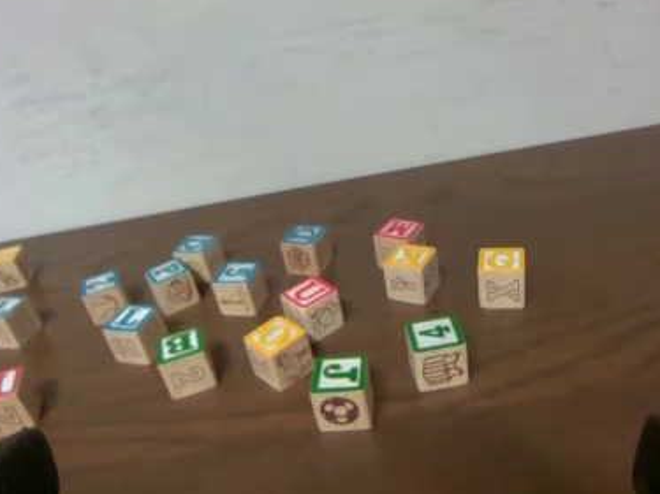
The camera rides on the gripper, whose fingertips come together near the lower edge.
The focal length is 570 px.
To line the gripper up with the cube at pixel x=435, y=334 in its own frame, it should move 0.06 m to the right and 0.10 m down.
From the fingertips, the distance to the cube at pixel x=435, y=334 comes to 0.24 m.
